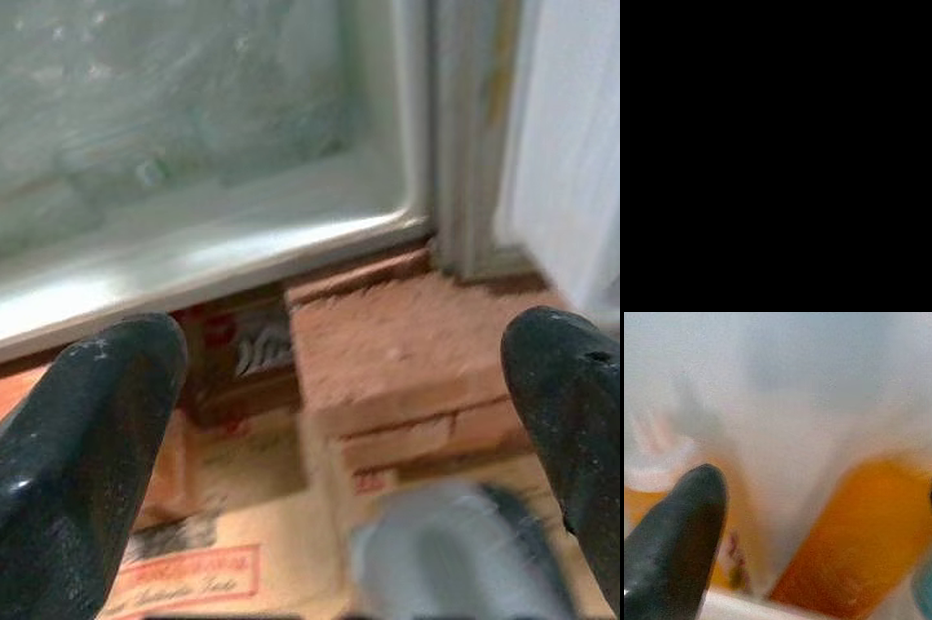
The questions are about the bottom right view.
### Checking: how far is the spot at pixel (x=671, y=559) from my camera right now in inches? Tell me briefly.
Approximately 2.5 inches.

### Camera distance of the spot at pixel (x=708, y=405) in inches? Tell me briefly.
Depth: 8.0 inches.

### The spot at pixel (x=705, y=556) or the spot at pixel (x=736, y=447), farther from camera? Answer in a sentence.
The spot at pixel (x=736, y=447) sits farther back.

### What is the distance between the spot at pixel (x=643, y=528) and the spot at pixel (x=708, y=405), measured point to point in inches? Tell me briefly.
Close to 5.7 inches.

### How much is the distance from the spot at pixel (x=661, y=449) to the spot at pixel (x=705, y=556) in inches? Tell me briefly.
Close to 4.7 inches.

